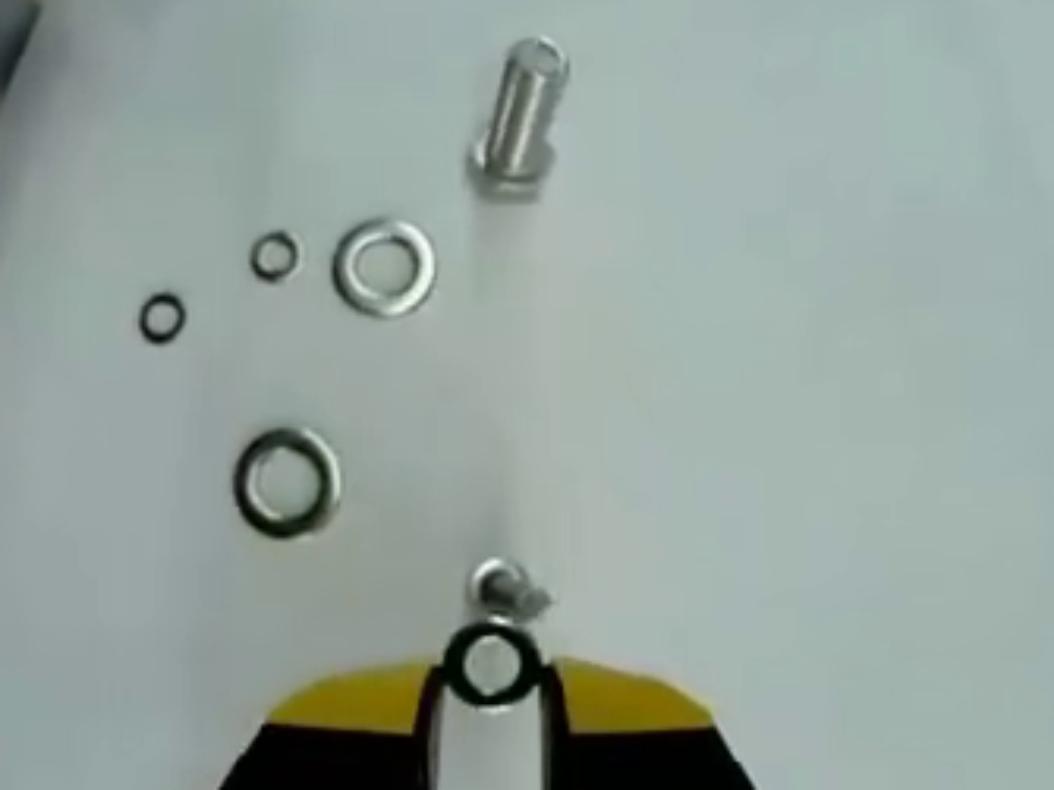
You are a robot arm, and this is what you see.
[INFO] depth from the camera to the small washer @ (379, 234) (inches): 9
